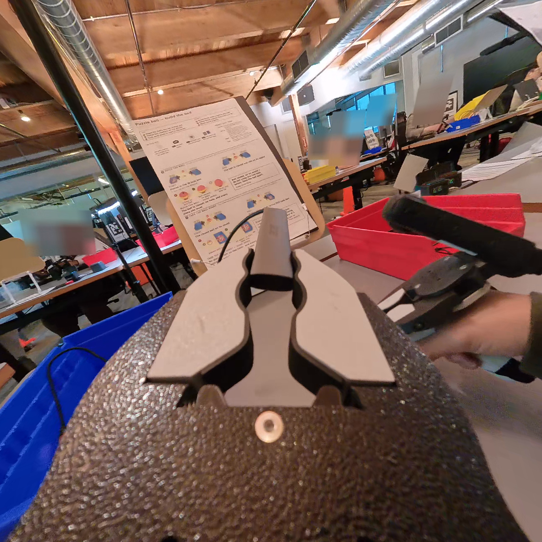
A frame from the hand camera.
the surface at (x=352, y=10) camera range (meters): 3.5
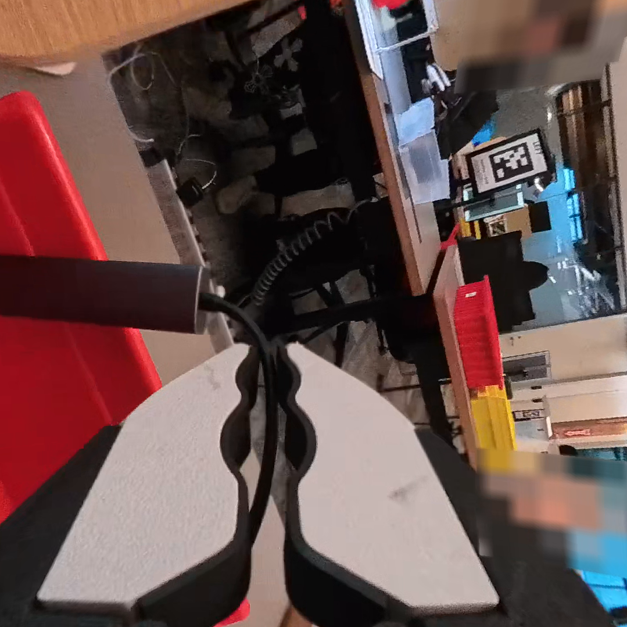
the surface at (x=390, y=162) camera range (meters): 1.3
